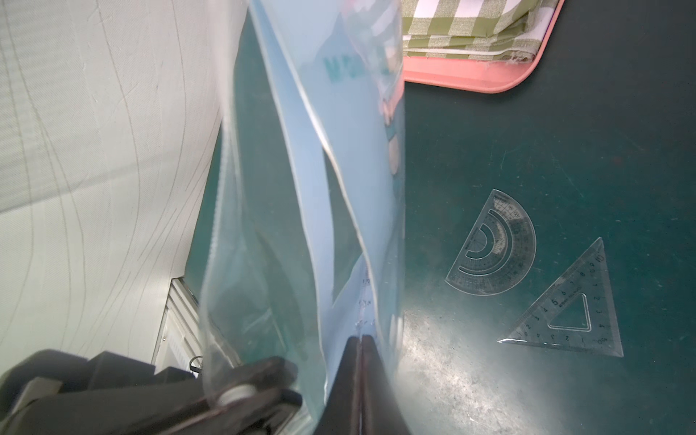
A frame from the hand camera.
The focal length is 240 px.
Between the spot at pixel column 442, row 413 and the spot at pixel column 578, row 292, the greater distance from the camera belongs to the spot at pixel column 442, row 413.
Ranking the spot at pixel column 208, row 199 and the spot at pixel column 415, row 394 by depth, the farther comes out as the spot at pixel column 208, row 199.
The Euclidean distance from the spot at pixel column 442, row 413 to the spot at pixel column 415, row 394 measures 29 mm.
